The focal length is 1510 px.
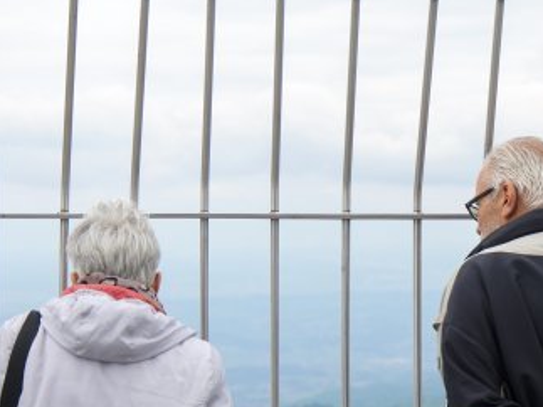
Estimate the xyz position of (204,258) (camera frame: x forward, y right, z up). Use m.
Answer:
(4.83, -0.21, -0.18)

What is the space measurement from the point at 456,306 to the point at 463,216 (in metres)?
1.16

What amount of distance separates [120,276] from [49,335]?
0.79 feet

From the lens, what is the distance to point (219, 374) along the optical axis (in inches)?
152

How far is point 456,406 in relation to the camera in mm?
3715

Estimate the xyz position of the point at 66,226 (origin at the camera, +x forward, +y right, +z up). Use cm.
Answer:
(486, -66, -7)

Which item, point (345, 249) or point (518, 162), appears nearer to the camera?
point (518, 162)

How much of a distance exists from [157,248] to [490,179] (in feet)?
2.96

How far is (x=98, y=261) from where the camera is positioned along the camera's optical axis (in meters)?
3.87

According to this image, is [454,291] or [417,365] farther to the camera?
[417,365]

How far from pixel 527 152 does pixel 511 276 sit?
44 centimetres

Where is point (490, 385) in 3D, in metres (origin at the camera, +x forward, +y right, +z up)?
(3.69, 0.54, -0.45)

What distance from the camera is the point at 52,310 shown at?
378cm

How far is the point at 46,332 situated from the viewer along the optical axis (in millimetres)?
3773

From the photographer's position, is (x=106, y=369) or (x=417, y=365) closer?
(x=106, y=369)

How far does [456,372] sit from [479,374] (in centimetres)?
6

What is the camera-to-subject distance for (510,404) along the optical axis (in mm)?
3668

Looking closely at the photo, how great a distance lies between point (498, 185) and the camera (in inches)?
157

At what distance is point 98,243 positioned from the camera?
387 cm

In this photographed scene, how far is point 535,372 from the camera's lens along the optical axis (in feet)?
12.1

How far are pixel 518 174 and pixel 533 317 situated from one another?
43 centimetres
